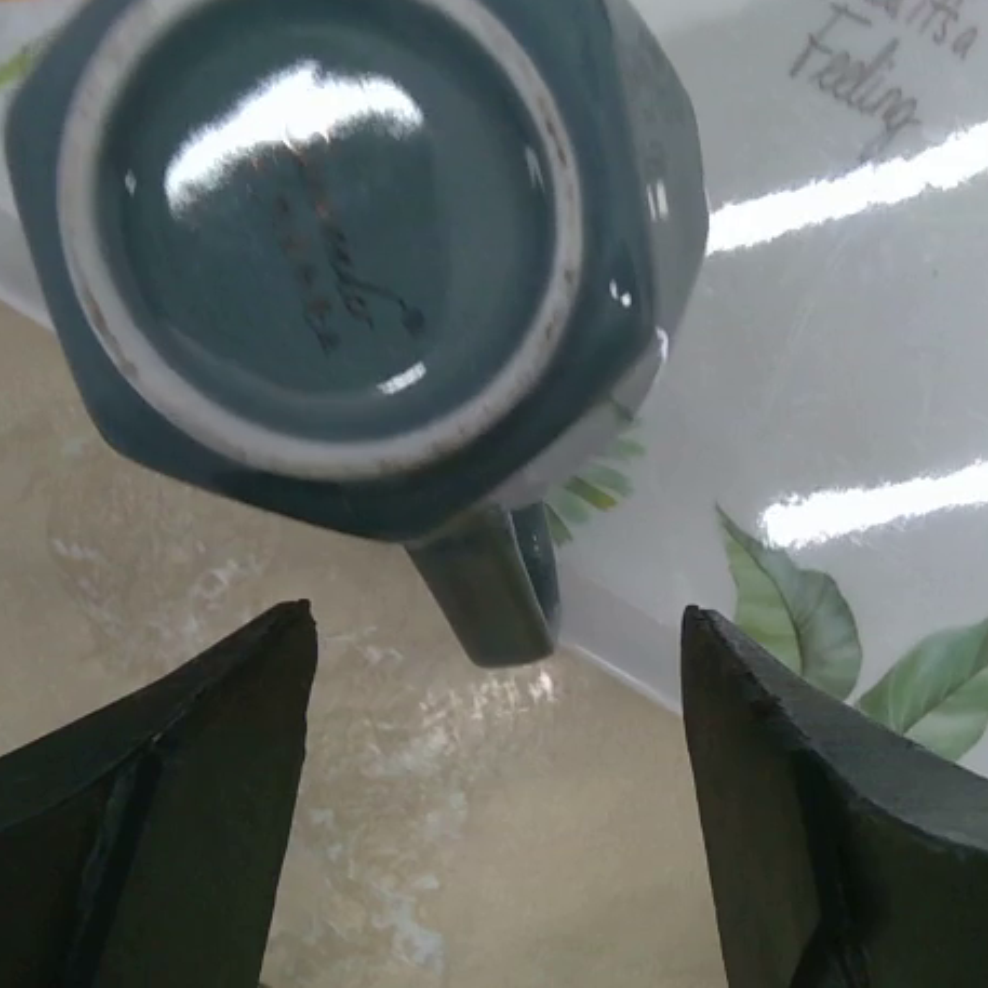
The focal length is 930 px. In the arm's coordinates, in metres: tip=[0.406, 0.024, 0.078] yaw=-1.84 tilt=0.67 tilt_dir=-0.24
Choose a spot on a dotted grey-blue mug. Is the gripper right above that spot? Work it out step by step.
Dotted grey-blue mug: pixel (357, 165)
Where the gripper would land: (496, 629)
Error right in the picture ≈ -0.009 m
Error up in the picture ≈ 0.063 m
Picture right, in the arm's axes = (cos(yaw), sin(yaw)) = (cos(-1.84), sin(-1.84)) = (-0.266, -0.964)
Picture up, in the arm's axes = (-sin(yaw), cos(yaw)) = (0.964, -0.266)
Move = error right · picture right + error up · picture up = -0.009 · (-0.266, -0.964) + 0.063 · (0.964, -0.266) = (0.063, -0.008) m
Goal = tip + move = (0.406, 0.024) + (0.063, -0.008) = (0.469, 0.016) m
Length of the move = √(0.063² + (-0.008)²) = 0.064 m
Lined up (within 0.02 m)? 0.064 ≥ 0.02, so no
